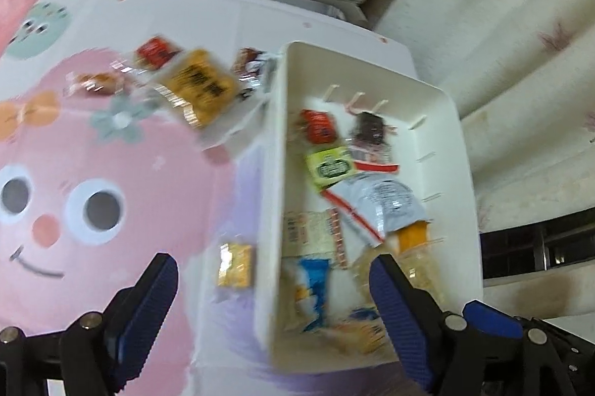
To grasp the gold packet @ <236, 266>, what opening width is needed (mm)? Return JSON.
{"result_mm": 32}
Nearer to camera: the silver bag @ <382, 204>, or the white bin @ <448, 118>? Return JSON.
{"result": "silver bag"}
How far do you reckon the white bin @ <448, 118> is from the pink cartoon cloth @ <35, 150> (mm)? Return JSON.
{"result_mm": 518}
